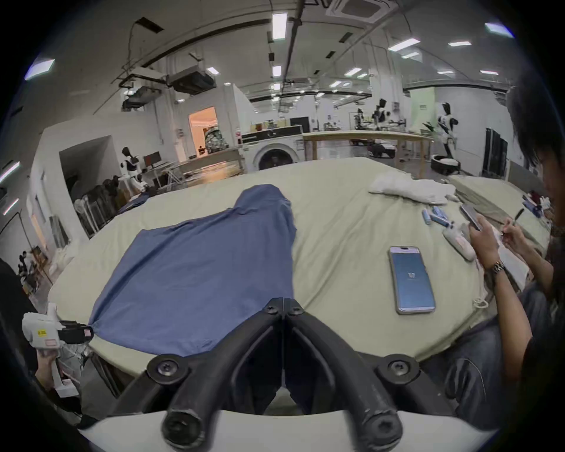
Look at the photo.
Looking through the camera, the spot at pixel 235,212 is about 0.55 meters away.
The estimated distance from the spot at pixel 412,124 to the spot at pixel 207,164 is 5.68 meters.
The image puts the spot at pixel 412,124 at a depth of 3.45 meters.
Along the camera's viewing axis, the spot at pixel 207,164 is 1.64 meters out.
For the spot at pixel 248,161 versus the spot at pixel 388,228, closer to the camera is the spot at pixel 388,228.
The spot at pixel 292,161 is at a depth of 1.61 meters.
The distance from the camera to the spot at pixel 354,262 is 0.31 meters.
